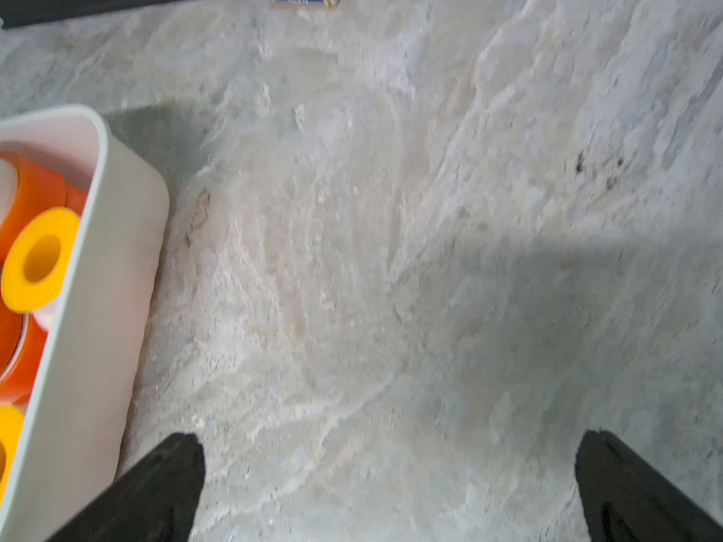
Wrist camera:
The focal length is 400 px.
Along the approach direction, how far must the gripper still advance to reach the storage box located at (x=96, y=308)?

About 11cm along the axis.

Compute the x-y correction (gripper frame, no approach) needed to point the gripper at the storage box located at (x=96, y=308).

It's 15cm left and 4cm down.

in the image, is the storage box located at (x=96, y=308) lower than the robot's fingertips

No.

